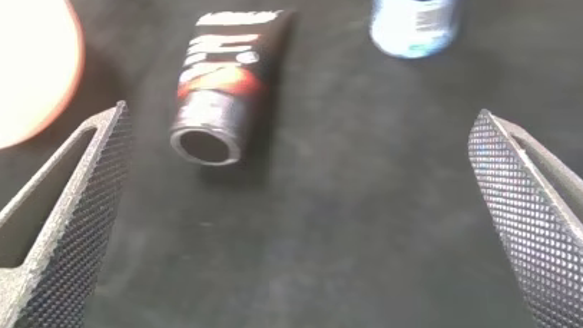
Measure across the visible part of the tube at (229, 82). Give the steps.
Physical span: about 5.8 cm
Opposite edges: (182, 68), (265, 94)
Apparent span = sqrt((265 - 182)^2 + (94 - 68)^2) = 87 px
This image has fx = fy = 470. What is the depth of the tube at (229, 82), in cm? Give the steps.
Distance = focal length * physical span / apparent span = 470 * 5.8 / 87 = 31.3 cm
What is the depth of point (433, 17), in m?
0.269
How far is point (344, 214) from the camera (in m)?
0.287
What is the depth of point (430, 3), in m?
0.257
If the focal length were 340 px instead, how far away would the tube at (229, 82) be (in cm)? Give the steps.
Distance = focal length * physical span / apparent span = 340 * 5.8 / 87 = 22.7 cm
